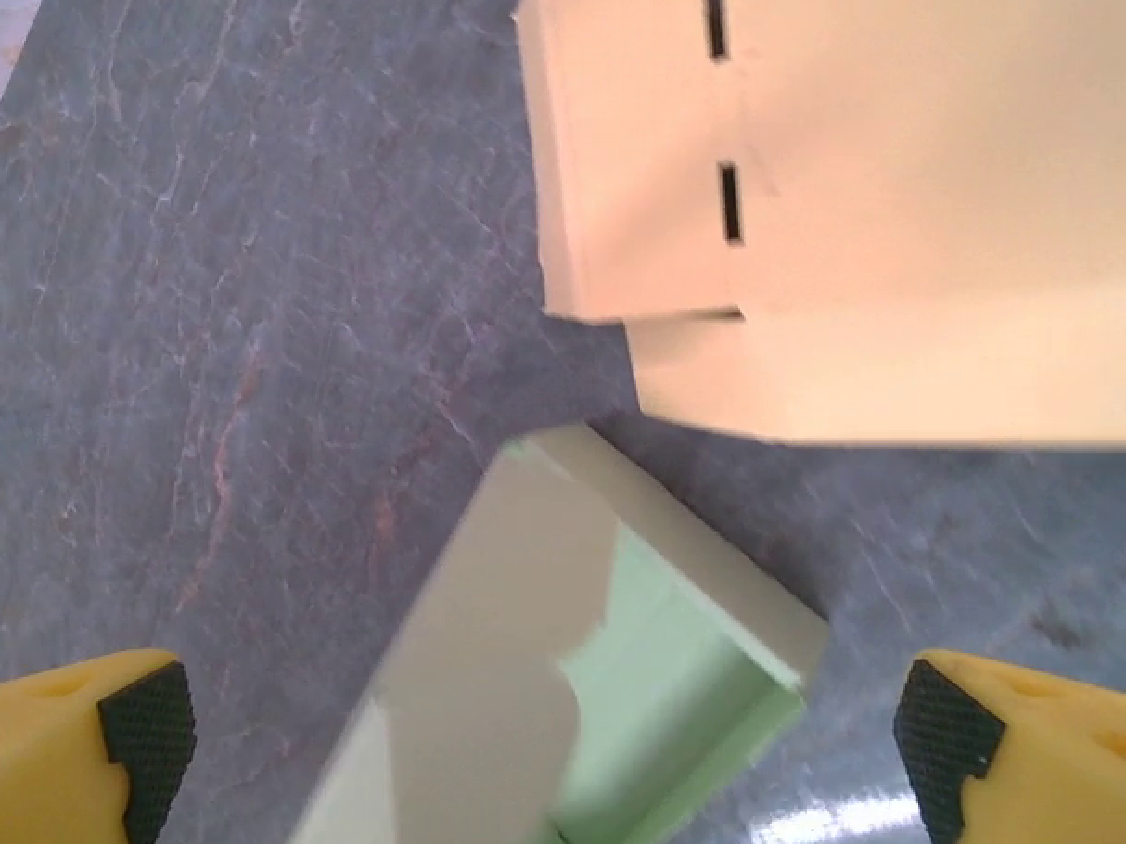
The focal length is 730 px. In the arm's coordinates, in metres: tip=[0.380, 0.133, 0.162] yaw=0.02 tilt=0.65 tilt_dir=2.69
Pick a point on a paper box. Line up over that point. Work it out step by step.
Paper box: at (765, 141)
Spot straight below the gripper: (819, 459)
Offset right in the picture ≈ -0.010 m
Offset up in the picture ≈ 0.085 m
Picture right, in the arm's axes = (cos(yaw), sin(yaw)) = (cos(0.02), sin(0.02)) = (1.000, 0.020)
Picture up, in the arm's axes = (-sin(yaw), cos(yaw)) = (-0.020, 1.000)
Move = offset right × picture right + offset up × picture up = -0.010 × (1.000, 0.020) + 0.085 × (-0.020, 1.000) = (-0.012, 0.085) m
Target = tip + move = (0.380, 0.133) + (-0.012, 0.085) = (0.368, 0.218) m
Distance to move = √((-0.012)² + 0.085²) = 0.086 m
Lined up already (within 0.02 m)? 0.086 ≥ 0.02, so no
